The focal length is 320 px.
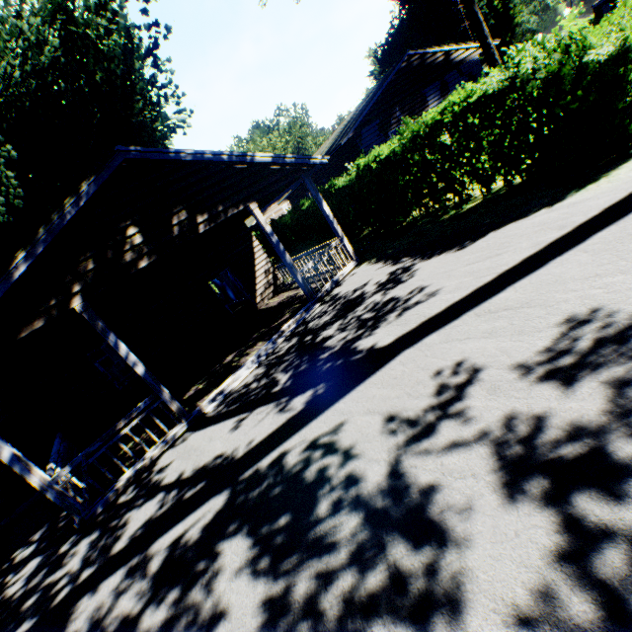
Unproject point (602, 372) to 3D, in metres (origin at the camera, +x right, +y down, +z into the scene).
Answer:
(2.74, 0.54, 3.02)

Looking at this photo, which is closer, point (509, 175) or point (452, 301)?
point (452, 301)

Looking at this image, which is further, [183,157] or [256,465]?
[183,157]

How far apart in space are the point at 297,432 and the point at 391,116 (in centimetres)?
2077

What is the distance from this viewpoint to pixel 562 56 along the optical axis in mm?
6402

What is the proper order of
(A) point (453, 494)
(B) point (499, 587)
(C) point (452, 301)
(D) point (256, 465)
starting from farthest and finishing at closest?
(C) point (452, 301)
(D) point (256, 465)
(A) point (453, 494)
(B) point (499, 587)

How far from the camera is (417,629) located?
2219 millimetres

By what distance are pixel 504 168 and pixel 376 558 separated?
934 centimetres

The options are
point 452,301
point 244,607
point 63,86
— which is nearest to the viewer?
point 244,607

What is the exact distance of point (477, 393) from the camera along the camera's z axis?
3.64m

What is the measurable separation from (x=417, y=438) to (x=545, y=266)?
141 inches

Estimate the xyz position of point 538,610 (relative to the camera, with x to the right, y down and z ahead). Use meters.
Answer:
(1.39, 1.84, 1.97)

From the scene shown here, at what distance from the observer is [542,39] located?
6309 mm

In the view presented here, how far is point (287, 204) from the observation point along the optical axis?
5131 centimetres

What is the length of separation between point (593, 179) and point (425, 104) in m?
17.0

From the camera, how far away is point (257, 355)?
8.69 m

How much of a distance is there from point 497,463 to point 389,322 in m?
3.69

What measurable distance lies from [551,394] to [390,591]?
2318 millimetres

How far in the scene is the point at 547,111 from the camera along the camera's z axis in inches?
264

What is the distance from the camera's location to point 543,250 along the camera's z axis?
539 centimetres

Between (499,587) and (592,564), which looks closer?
(592,564)

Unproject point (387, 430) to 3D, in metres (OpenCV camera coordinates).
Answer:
(0.89, 1.43, 3.95)

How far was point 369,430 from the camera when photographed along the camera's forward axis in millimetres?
4125
